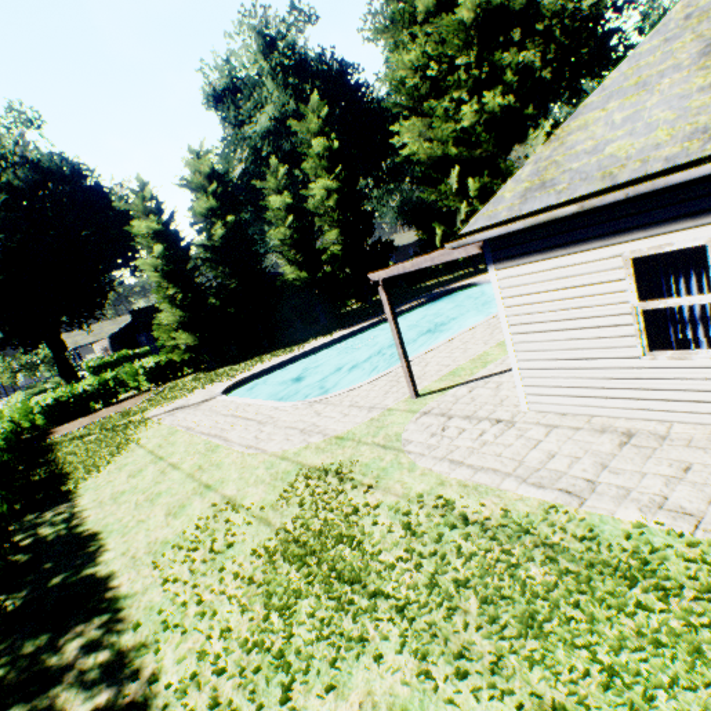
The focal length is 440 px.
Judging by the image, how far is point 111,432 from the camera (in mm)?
18275

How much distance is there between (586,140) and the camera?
662 cm

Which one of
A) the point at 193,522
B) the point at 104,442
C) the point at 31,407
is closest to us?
the point at 193,522

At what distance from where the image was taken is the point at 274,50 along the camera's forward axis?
38115mm

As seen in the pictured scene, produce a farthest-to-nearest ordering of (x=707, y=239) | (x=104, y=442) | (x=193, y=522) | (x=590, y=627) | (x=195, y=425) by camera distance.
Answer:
1. (x=104, y=442)
2. (x=195, y=425)
3. (x=193, y=522)
4. (x=707, y=239)
5. (x=590, y=627)

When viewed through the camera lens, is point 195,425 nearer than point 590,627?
No

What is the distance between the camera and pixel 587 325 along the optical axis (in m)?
6.90

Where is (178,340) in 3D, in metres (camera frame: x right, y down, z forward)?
(-10.78, -0.90, 26.68)

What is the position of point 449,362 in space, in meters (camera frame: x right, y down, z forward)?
(2.76, 0.22, 13.12)

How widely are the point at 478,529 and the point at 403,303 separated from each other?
26.8 m

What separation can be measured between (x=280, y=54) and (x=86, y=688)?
44863 mm

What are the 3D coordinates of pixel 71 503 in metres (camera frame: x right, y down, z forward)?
(-7.33, 3.82, 11.12)

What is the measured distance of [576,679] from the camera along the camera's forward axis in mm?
3398

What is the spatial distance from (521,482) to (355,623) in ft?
9.77

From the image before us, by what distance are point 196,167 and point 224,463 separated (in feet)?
79.4

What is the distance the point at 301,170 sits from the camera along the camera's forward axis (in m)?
41.7

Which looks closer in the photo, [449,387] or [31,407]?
[449,387]

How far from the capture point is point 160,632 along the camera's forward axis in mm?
5306

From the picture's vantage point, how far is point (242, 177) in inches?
1606

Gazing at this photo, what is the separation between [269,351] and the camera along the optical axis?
2803 centimetres

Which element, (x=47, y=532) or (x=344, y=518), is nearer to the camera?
(x=344, y=518)

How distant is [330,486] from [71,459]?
12.7m

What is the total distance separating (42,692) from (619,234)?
9170 millimetres
